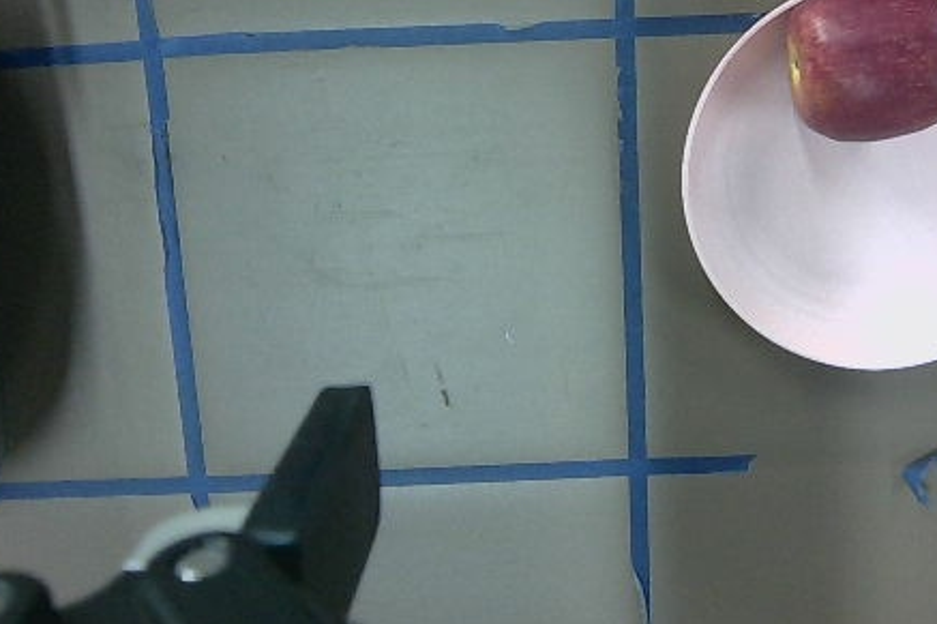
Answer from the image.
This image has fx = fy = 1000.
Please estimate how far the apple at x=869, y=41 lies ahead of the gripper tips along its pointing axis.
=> 290 mm or so.
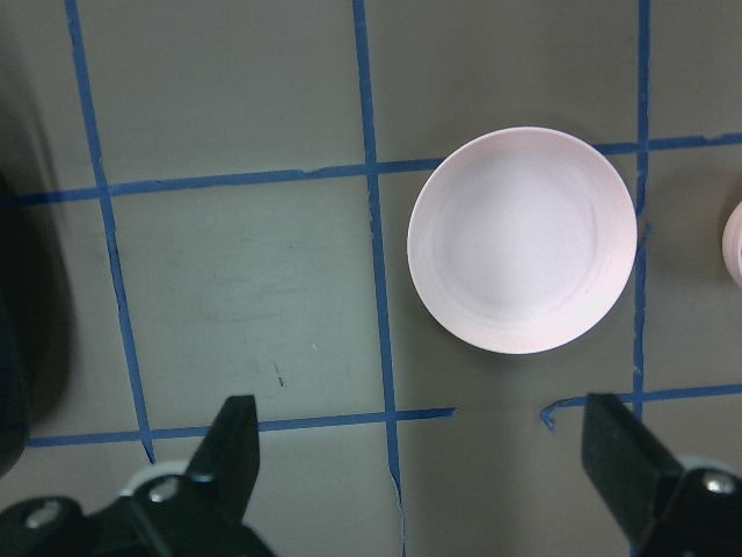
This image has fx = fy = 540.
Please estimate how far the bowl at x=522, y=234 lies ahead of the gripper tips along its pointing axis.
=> 340 mm or so.
